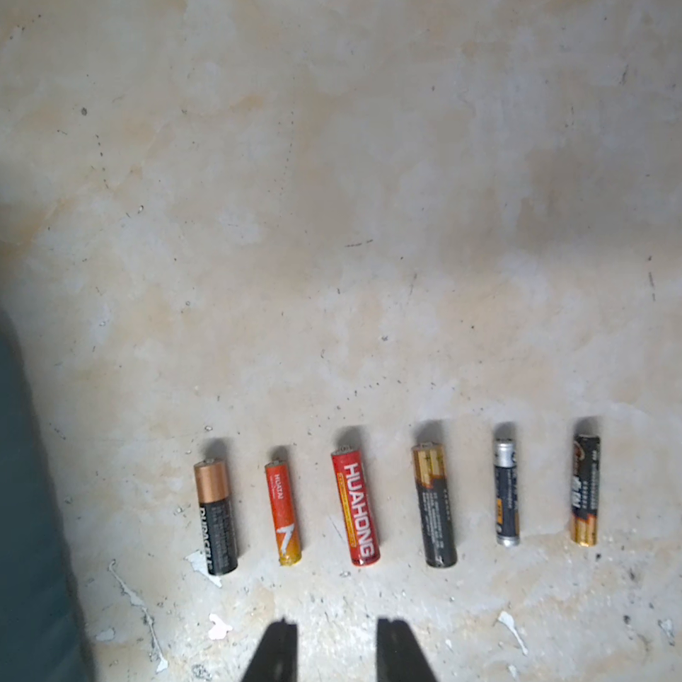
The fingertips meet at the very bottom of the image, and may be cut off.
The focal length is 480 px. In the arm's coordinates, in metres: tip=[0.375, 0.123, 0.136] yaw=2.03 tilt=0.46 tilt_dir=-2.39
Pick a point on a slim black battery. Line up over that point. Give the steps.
Slim black battery: at (431, 467)
Where the gripper would land: (363, 499)
Offset right in the image: about 0.028 m
Offset up in the image: about 0.014 m
Image right, in the arm's axes = (cos(yaw), sin(yaw)) = (cos(2.03), sin(2.03)) = (-0.443, 0.896)
Image up, in the arm's axes = (-sin(yaw), cos(yaw)) = (-0.896, -0.443)
Move = offset right * image right + offset up * image up = 0.028 * (-0.443, 0.896) + 0.014 * (-0.896, -0.443) = (-0.025, 0.019) m
New position = tip + move = (0.375, 0.123) + (-0.025, 0.019) = (0.350, 0.142) m
Distance to move = sqrt((-0.025)^2 + 0.019^2) = 0.031 m
Already lined up (within 0.02 m)? 0.031 >= 0.02, so no
